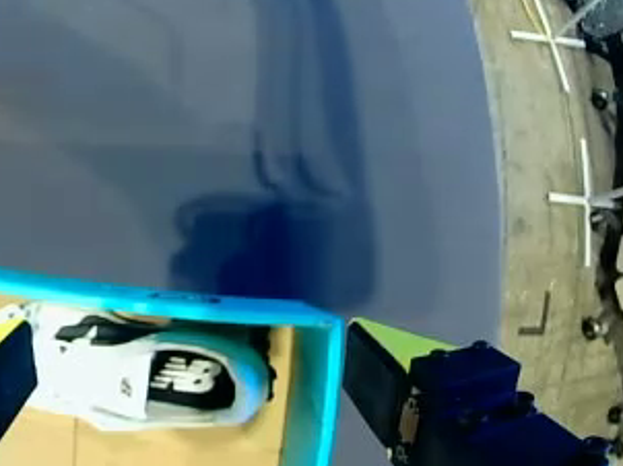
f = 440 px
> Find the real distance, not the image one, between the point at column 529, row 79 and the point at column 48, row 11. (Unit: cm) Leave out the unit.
156.3
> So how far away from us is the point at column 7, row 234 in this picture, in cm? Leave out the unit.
37.6
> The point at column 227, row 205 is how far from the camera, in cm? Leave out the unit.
42.4
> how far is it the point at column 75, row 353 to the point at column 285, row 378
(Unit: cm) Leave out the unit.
20.2
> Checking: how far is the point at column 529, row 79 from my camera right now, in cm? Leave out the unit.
142.4
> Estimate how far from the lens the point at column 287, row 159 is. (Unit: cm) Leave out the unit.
44.0
